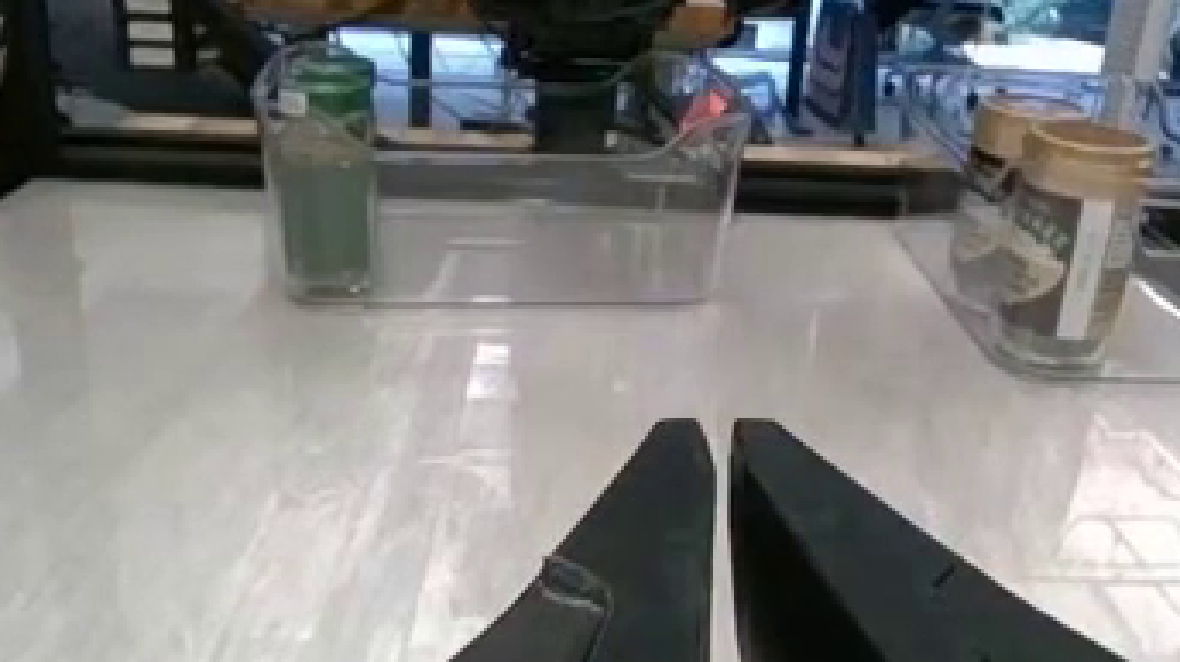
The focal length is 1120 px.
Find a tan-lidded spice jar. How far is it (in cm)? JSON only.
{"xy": [1092, 159], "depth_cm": 51.1}
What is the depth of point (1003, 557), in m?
0.402
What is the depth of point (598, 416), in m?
0.481
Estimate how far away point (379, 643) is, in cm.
34.0
